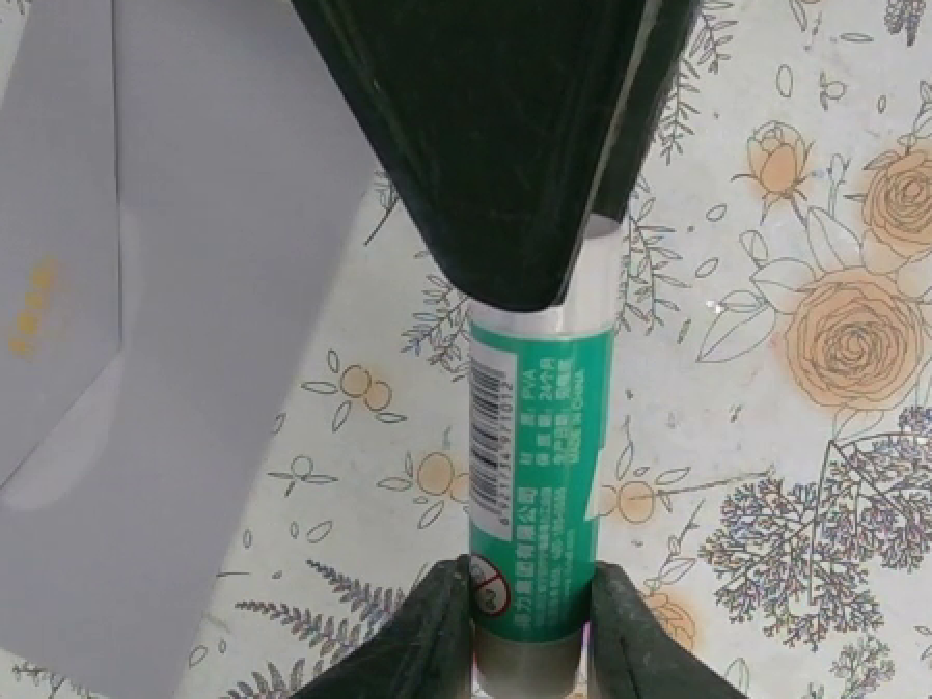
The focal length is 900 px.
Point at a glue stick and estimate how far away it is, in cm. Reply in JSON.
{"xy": [542, 353], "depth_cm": 11.1}
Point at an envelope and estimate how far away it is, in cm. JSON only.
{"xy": [175, 166], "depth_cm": 26.3}
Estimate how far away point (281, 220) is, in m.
0.263
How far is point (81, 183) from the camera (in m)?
0.266
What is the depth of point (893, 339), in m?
0.255
